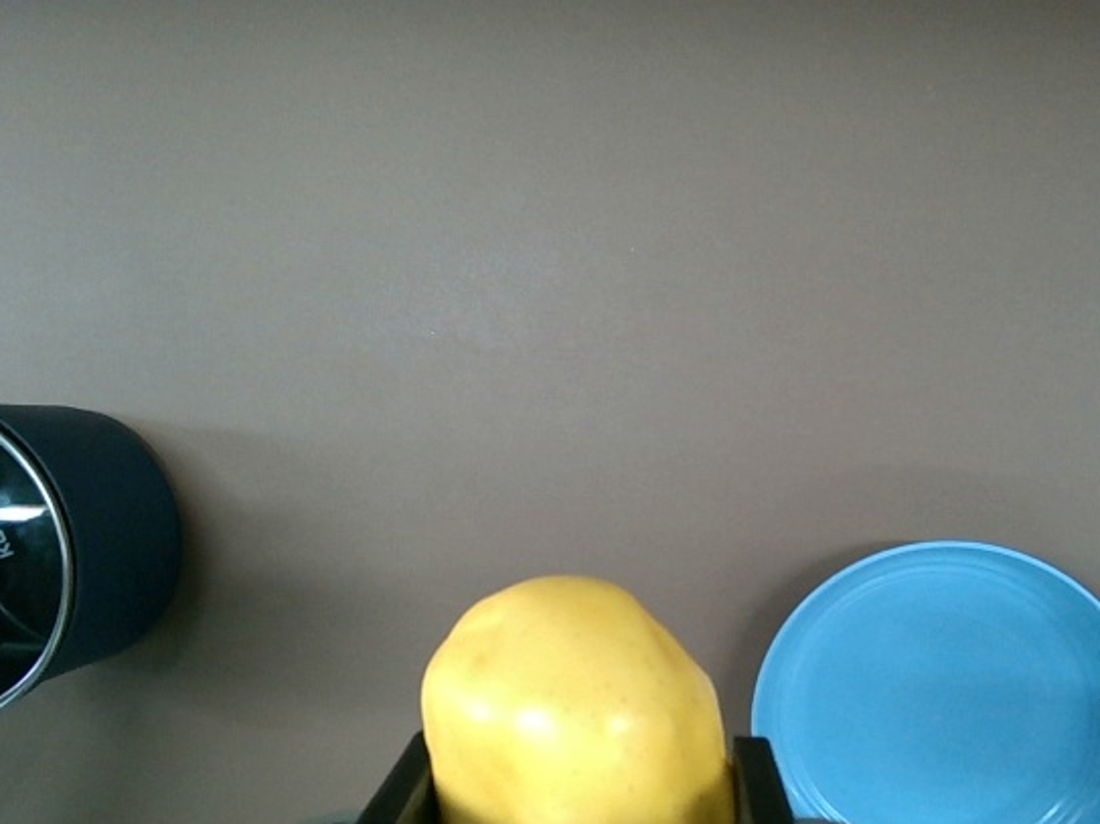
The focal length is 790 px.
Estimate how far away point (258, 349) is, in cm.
45.8
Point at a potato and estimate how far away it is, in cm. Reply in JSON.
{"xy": [578, 758], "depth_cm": 12.4}
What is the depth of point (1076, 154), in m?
0.388
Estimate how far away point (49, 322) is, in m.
0.475
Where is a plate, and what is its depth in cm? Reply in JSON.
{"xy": [953, 711], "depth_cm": 41.4}
